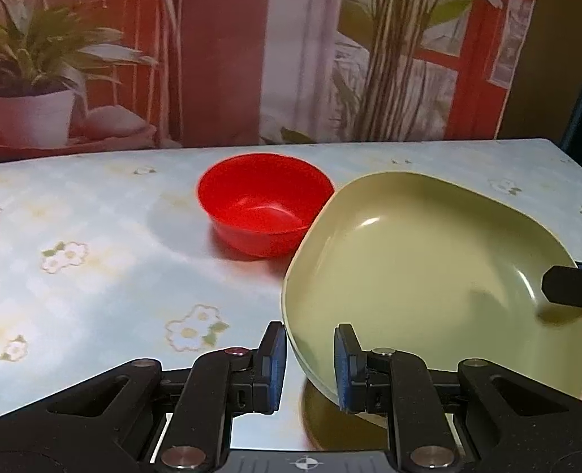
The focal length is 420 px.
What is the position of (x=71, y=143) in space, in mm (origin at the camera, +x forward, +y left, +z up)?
(539, 315, 131)

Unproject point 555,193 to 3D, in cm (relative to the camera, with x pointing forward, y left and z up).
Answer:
(49.3, -35.8, 5.7)

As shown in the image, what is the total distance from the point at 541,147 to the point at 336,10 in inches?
15.87

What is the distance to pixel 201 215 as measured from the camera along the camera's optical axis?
404mm

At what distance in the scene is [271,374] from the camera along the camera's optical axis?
10.4 centimetres

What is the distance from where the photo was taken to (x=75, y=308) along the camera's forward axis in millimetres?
305

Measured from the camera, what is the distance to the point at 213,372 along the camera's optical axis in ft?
0.303

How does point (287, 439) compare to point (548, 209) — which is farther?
point (548, 209)

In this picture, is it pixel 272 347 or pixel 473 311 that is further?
pixel 473 311

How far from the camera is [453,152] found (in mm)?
553

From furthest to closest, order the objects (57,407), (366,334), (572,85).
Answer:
(572,85), (366,334), (57,407)

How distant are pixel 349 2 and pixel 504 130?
34.8 cm

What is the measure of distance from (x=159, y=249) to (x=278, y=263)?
0.107m

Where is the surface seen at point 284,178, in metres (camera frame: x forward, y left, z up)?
(0.400, 0.006, 0.055)

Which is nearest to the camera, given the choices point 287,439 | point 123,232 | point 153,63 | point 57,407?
point 57,407

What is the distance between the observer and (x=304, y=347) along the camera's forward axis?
0.558ft

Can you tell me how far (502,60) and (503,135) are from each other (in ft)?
0.453

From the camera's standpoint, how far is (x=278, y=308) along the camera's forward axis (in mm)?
326

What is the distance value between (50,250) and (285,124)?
369 millimetres

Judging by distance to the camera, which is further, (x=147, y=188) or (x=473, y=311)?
(x=147, y=188)

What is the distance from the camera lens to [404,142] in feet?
2.061

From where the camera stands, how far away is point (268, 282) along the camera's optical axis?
0.346 m

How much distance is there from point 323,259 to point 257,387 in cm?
11.4
